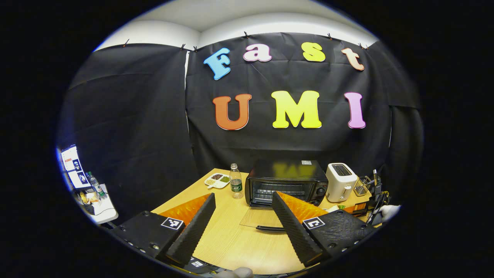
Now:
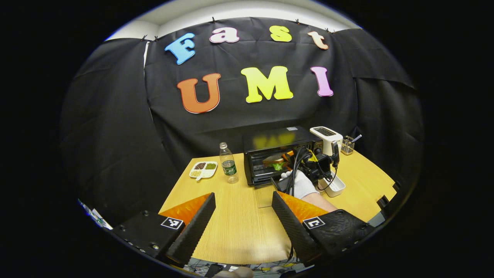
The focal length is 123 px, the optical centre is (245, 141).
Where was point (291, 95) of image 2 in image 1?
[319, 125]
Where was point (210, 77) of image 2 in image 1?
[242, 97]
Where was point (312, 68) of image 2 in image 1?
[345, 94]
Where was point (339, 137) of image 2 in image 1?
[354, 178]
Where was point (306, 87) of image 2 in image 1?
[337, 116]
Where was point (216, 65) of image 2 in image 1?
[248, 85]
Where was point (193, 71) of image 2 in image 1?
[228, 88]
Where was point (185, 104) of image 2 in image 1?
[217, 119]
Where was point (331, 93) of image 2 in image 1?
[363, 125]
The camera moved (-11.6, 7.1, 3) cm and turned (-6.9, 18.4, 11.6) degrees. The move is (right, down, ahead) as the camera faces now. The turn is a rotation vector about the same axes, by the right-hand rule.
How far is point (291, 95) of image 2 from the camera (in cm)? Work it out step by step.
Same point in image 1: (319, 125)
Lens distortion: too large to triangulate
Depth ≈ 78.8 cm
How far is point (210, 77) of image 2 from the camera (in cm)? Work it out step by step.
Same point in image 1: (242, 97)
Lens distortion: too large to triangulate
Depth ≈ 70.2 cm
